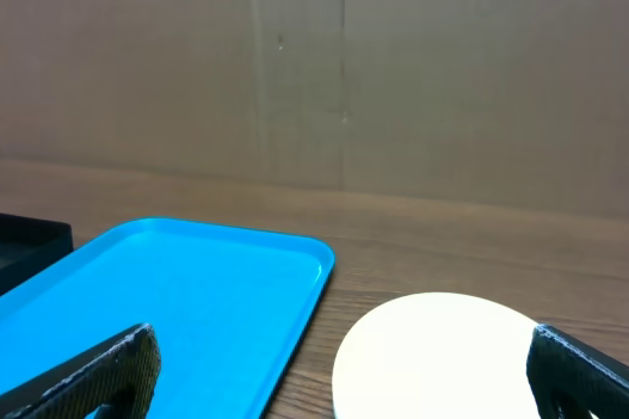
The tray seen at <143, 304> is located 359 mm from the end effector's fingertips.
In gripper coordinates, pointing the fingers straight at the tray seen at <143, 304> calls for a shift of 200 mm left and 183 mm down.
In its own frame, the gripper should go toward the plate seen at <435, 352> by 77 mm right and 178 mm down.
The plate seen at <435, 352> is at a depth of 324 mm.
